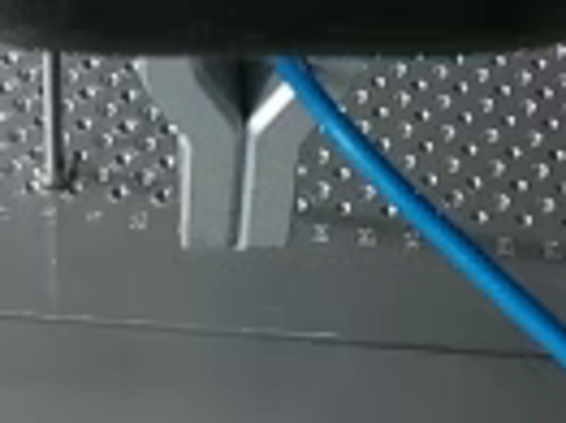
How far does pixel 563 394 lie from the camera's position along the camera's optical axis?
0.545m

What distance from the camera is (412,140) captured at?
62.3 cm

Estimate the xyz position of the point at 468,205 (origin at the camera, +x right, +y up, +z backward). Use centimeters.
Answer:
(8.2, 0.3, -60.2)

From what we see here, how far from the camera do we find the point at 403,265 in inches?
22.69

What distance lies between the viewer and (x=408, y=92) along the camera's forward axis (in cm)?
64.2

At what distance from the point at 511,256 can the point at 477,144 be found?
65 mm

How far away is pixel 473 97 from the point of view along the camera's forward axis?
2.117 ft

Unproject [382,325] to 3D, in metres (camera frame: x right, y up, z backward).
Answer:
(0.040, -0.047, -0.554)

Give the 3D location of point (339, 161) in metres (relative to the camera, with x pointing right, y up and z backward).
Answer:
(0.026, 0.023, -0.609)

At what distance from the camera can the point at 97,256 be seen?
559 millimetres

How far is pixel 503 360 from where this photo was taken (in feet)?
1.809

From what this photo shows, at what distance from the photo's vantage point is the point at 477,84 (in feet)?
2.139

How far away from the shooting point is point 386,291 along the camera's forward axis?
1.858ft

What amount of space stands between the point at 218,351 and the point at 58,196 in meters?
0.105
